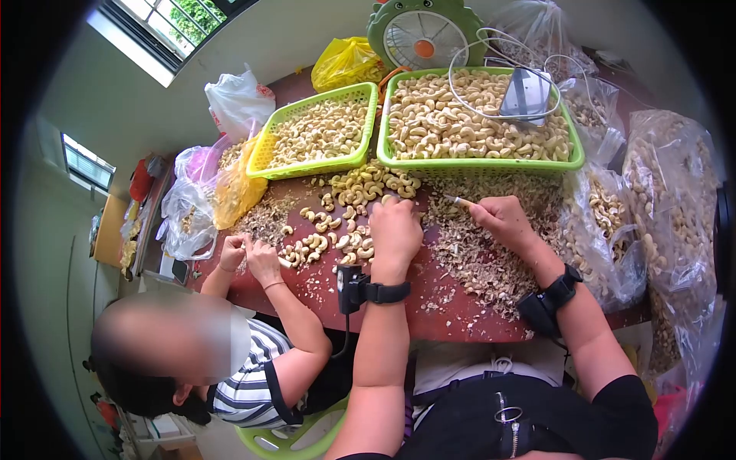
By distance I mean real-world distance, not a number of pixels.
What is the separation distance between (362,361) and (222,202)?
581 mm

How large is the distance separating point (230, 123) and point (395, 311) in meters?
0.833

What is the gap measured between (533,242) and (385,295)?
0.217 m

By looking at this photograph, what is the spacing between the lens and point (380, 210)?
13.61 inches

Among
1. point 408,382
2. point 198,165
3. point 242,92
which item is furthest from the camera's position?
point 198,165

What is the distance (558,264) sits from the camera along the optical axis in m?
0.252

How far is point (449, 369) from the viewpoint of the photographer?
39.3cm

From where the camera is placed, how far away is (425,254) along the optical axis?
0.385 metres

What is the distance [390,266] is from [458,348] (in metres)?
0.272

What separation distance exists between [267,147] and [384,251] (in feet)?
1.549

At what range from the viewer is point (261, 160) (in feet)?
1.776

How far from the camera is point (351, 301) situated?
315mm

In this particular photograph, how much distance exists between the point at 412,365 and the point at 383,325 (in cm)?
25.0

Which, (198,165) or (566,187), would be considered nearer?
(566,187)

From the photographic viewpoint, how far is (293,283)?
45.4cm

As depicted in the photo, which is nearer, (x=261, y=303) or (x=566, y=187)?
(x=566, y=187)

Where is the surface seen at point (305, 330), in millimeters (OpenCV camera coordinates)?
(-117, 153, 371)

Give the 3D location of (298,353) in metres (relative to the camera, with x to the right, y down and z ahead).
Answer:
(-0.130, 0.192, 0.357)

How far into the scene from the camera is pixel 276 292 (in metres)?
0.382

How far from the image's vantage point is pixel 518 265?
315 mm

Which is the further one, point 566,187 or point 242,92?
point 242,92

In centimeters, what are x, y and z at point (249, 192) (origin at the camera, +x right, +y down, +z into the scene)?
(-32.7, -12.7, 54.9)

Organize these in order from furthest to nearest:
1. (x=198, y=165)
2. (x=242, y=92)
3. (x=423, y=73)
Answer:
(x=198, y=165), (x=242, y=92), (x=423, y=73)
